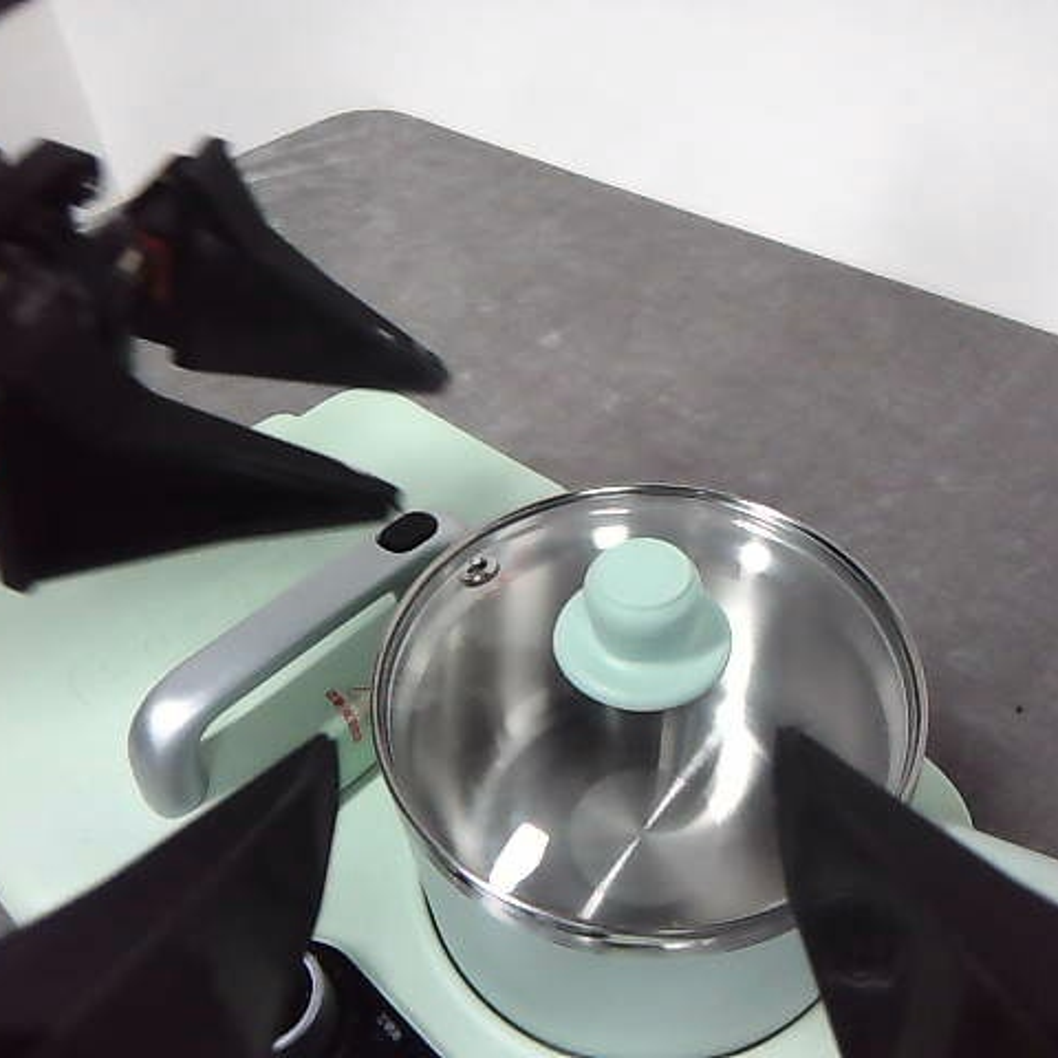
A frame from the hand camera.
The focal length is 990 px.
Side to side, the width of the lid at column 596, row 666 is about 15.3 cm.
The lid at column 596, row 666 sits 26.5 cm from the camera.
